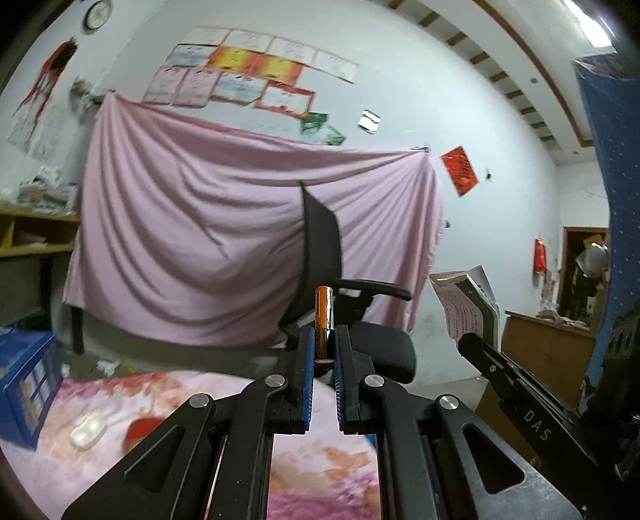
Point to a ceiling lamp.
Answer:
(598, 34)

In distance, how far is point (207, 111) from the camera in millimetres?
945

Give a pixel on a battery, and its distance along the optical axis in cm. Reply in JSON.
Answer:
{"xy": [323, 320], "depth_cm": 12.3}

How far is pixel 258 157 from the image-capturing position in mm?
1001

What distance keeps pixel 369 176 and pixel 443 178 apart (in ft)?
2.05

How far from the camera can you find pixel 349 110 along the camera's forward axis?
3.887ft

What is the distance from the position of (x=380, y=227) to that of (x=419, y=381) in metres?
1.13

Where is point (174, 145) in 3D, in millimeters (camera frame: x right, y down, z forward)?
(-667, -569, 868)

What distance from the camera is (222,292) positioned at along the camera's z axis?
1.01 m

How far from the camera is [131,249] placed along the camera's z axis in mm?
831

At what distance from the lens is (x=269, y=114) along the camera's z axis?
41.33 inches

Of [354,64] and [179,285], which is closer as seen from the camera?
[179,285]

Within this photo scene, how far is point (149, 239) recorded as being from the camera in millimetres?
866

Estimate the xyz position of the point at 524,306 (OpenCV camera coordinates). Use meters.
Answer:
(2.240, 0.396, 2.003)

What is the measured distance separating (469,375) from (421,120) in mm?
2094

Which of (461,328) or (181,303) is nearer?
(461,328)

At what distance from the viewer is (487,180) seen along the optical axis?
161.6cm

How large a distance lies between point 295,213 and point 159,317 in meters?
0.78
